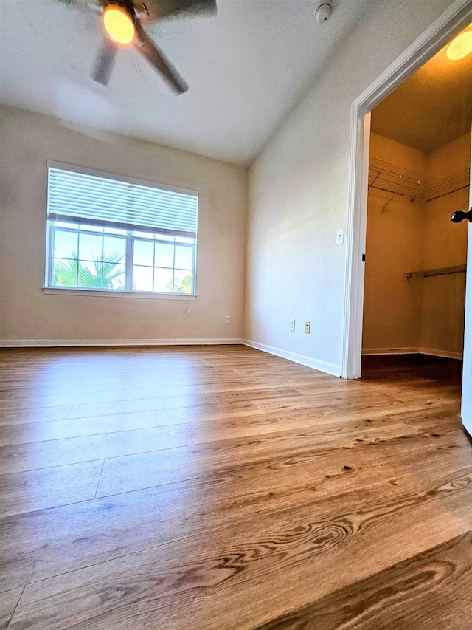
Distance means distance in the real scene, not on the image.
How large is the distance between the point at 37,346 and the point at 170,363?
1.75 m

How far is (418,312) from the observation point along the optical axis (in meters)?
3.30

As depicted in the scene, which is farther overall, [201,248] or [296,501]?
[201,248]

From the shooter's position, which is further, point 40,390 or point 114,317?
point 114,317

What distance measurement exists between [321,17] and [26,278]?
3482 mm

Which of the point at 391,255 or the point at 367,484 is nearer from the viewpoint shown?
the point at 367,484

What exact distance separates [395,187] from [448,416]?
3.01m

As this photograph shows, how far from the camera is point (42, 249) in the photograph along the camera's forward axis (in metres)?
2.78

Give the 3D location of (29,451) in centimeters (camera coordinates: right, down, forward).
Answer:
(-68, 45, 82)

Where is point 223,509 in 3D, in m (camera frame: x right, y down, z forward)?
(-0.03, 0.47, 0.60)

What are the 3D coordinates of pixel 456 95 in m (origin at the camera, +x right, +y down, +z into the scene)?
(2.05, -2.04, 2.33)

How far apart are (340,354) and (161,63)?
264 centimetres

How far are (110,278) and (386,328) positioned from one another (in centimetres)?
352

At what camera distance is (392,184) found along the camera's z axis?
10.2 feet

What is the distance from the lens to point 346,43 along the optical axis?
191cm

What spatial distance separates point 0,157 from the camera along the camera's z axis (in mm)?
2629

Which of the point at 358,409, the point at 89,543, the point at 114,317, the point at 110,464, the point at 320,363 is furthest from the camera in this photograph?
the point at 114,317

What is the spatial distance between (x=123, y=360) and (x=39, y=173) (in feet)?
7.60

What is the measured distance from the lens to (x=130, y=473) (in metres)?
0.73

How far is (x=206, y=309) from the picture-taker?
11.4 feet

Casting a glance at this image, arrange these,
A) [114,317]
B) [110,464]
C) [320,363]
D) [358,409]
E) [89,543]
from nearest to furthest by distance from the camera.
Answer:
[89,543] < [110,464] < [358,409] < [320,363] < [114,317]

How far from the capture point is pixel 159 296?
327cm

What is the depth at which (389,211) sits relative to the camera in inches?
123
